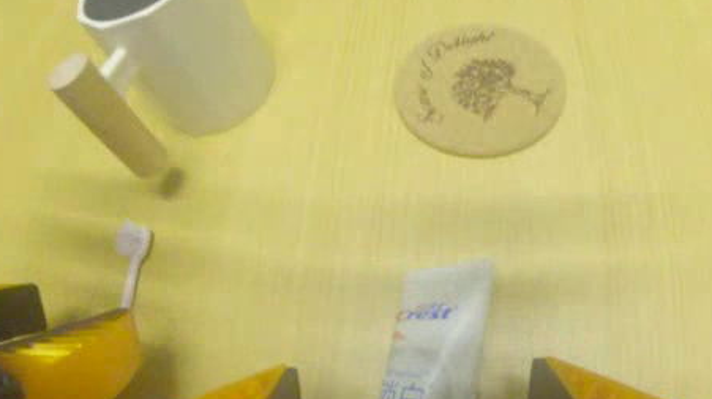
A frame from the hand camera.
Pulling the white cup toward the side edge of the photo it's closest to: left or right?
Left
Suppose the lens faces south horizontally: is the white cup more to the east or west of the image centre?
East
